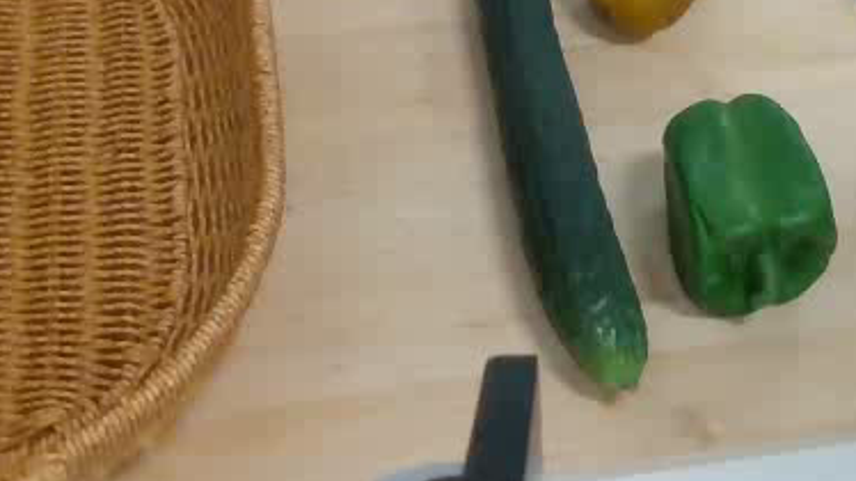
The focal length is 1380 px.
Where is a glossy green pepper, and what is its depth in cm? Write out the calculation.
Pixel: (749, 214)
Endpoints: (731, 101), (764, 304)
Span in the image = sqrt((764 - 731)**2 + (304 - 101)**2) = 206 px
True span ~ 8.8 cm
Depth = focal length * true span / span in the image = 1380 * 8.8 / 206 = 59.0 cm
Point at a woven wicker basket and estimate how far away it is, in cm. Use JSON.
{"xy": [83, 269], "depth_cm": 57.6}
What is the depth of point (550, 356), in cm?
57.9
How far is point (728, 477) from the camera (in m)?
0.56
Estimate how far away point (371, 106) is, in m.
0.65
